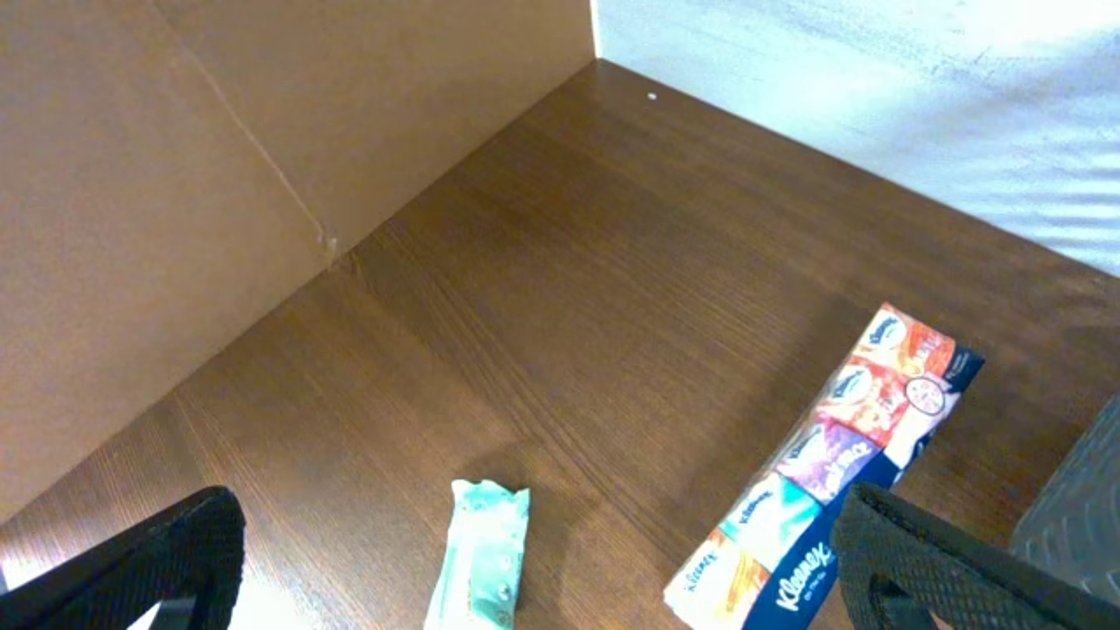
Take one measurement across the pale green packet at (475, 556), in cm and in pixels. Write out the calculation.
Physical span ≈ 5.4 cm
Endpoints: (445, 552), (522, 564)
Span in pixels = √((522 − 445)² + (564 − 552)²) = 78 px
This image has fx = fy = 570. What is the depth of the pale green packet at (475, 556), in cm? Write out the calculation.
Distance from the camera = focal length × physical span ÷ span in pixels = 570 × 5.4 ÷ 78 = 39.5 cm
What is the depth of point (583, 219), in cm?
59.2
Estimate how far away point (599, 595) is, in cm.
39.8
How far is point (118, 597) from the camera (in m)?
0.064
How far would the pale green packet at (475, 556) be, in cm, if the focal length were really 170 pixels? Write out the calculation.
Distance from the camera = focal length × physical span ÷ span in pixels = 170 × 5.4 ÷ 78 = 11.8 cm
